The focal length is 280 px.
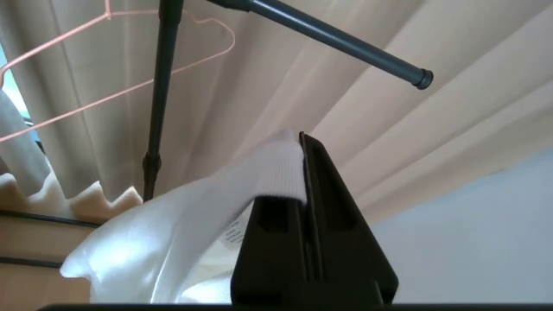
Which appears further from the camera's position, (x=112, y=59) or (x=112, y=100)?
(x=112, y=100)

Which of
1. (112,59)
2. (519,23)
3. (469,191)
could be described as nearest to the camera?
(519,23)

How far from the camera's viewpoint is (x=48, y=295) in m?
1.002

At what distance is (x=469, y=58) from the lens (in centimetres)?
56.7

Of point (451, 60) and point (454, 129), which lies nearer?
point (451, 60)

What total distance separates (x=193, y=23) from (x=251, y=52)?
13.1cm

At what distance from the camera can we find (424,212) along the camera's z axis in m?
1.117

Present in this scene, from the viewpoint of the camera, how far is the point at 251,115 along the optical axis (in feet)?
2.458

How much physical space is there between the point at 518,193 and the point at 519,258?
18.8cm

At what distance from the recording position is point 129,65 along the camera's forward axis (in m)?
0.672

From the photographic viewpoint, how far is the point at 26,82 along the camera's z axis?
2.220ft

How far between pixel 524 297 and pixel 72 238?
153.4cm

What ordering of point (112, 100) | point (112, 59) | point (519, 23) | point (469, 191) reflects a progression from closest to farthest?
point (519, 23)
point (112, 59)
point (112, 100)
point (469, 191)

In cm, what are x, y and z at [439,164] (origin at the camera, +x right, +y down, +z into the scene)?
(54.1, 2.6, 92.4)

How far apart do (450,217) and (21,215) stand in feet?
5.321

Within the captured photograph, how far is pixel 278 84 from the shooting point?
650 mm

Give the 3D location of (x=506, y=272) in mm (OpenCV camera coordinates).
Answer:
(677, 339, 817)

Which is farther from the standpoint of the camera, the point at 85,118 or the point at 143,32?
the point at 85,118

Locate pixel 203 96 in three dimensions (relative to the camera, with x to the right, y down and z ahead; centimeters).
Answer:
(-19.3, -16.2, 75.5)

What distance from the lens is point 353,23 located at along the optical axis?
1.699 feet

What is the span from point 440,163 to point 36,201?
60.23 inches

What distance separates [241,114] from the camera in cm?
75.8

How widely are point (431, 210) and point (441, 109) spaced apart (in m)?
0.546
